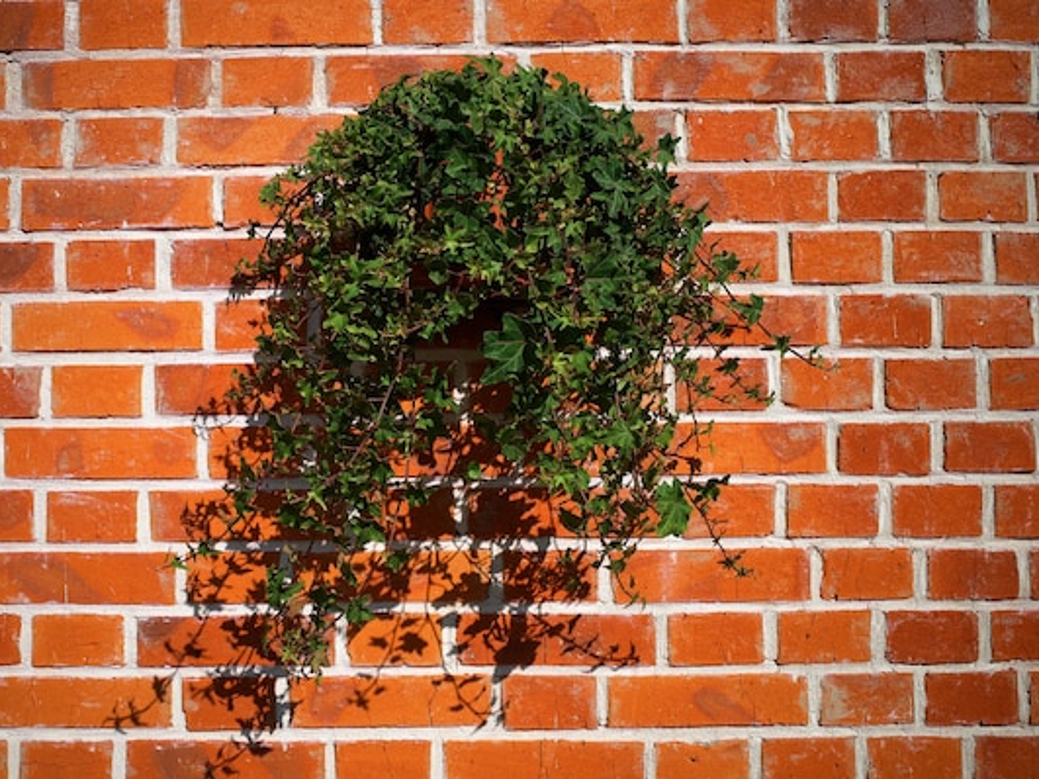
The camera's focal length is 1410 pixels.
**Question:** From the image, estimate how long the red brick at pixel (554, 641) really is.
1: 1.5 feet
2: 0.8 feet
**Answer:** 2

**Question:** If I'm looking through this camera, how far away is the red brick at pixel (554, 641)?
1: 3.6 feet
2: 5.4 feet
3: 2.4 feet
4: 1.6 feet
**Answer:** 2

